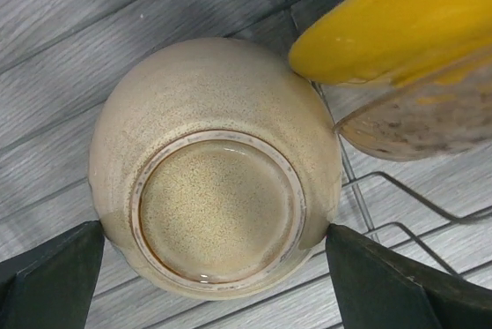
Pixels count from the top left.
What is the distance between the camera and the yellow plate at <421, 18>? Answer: 3.3 inches
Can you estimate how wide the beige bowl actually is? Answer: 3.5 inches
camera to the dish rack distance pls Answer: 7.3 inches
